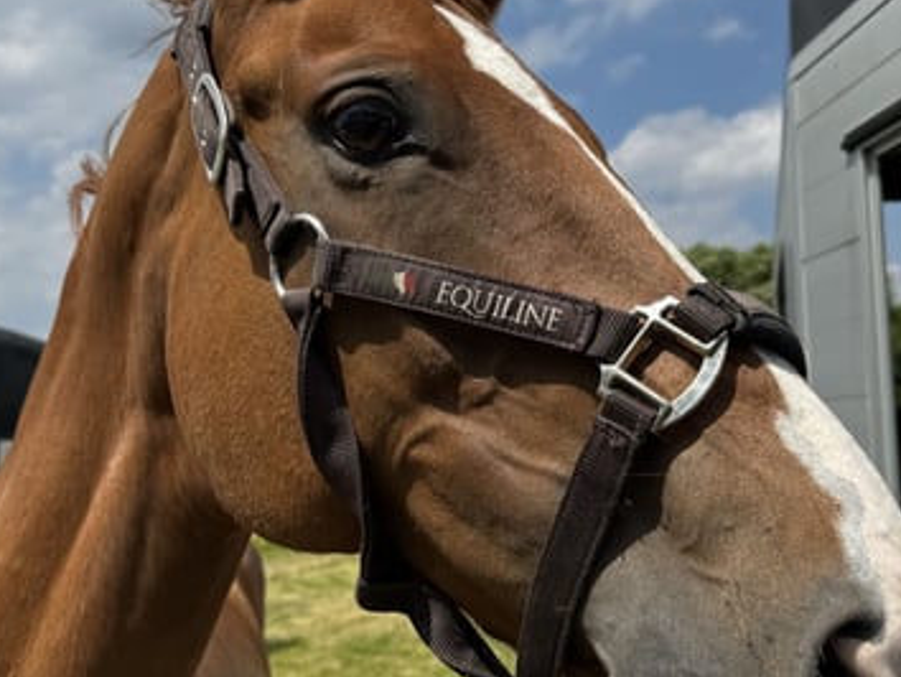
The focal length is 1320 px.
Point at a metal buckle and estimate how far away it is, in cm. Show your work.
Location: (680, 339)
Edges: (635, 306), (698, 405)
Size in the image = √((698 − 635)² + (405 − 306)²) = 117 px
Physical size ≈ 5.5 cm
Depth = focal length × physical size ÷ size in the image = 1320 × 5.5 ÷ 117 = 62.1 cm
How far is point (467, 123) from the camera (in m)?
0.679
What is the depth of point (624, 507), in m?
0.625
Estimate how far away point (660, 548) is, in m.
0.616
